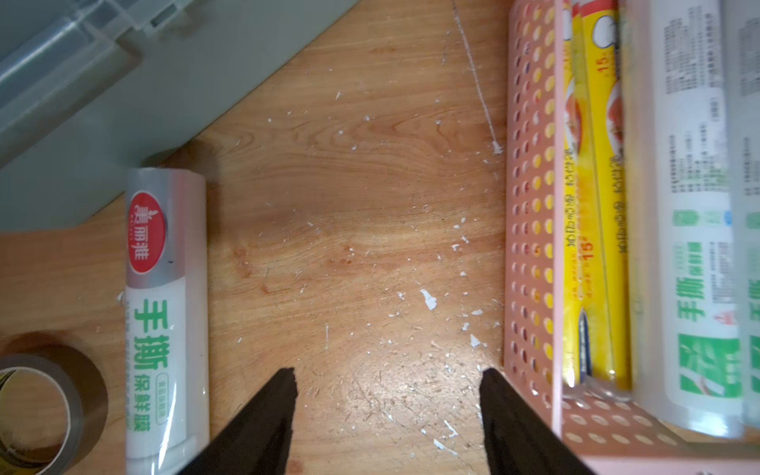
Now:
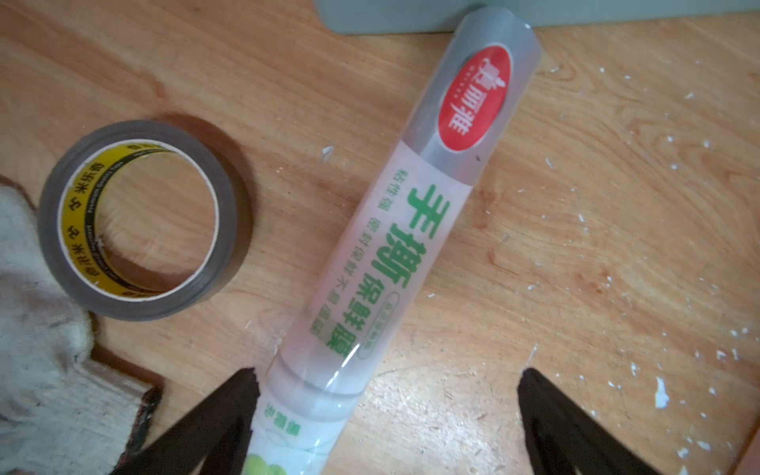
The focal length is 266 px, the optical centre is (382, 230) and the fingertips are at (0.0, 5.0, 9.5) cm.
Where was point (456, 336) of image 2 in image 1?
[271, 354]
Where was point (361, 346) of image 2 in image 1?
[156, 417]
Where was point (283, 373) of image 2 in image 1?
[128, 461]
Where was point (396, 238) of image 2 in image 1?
[140, 344]
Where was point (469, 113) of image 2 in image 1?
[143, 244]
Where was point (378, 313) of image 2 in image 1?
[156, 392]
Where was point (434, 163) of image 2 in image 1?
[138, 287]
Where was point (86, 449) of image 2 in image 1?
out of view
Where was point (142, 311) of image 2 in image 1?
out of view
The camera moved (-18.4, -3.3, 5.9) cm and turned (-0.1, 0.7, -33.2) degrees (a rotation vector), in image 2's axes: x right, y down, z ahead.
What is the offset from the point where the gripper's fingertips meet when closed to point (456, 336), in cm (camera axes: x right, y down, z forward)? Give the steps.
In image 1: (271, 354)
Lens distortion: small
Without the rotation = (271, 354) rotated by (0.1, -0.7, 33.2) degrees = (217, 272)
Parallax in x = 217 − 456 = -239 px
Pixels from centre = 217 − 382 = -165 px
Depth = (focal length × move right − pixels from centre × move ahead) / parallax = (266 × (-18.4) − (-165) × 5.9) / (-239) = (-4894.4 − (-973.5)) / (-239) = -3920.9 / (-239) = 16.4 cm
Right of the camera ≈ 4.5 cm
Down from the camera ≈ 6.1 cm
From the fingertips = (right, down, depth) − fingertips = (4.5, 6.1, 16.4) − (0.0, 5.0, 9.5) = (4.5, 1.1, 6.9) cm
Between the fingers? no
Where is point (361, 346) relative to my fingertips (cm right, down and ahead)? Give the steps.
In image 1: (156, 417)
Lens distortion: small
Without the rotation = (156, 417) rotated by (0.1, -0.7, 33.2) degrees = (84, 262)
Parallax in x = 84 − 361 = -277 px
Pixels from centre = 84 − 382 = -298 px
Depth = (focal length × move right − pixels from centre × move ahead) / parallax = (266 × (-18.4) − (-298) × 5.9) / (-277) = (-4894.4 − (-1758.2)) / (-277) = -3136.2 / (-277) = 11.3 cm
Right of the camera ≈ -0.9 cm
Down from the camera ≈ 4.6 cm
From the fingertips = (right, down, depth) − fingertips = (-0.9, 4.6, 11.3) − (0.0, 5.0, 9.5) = (-0.9, -0.4, 1.8) cm
Between the fingers? no
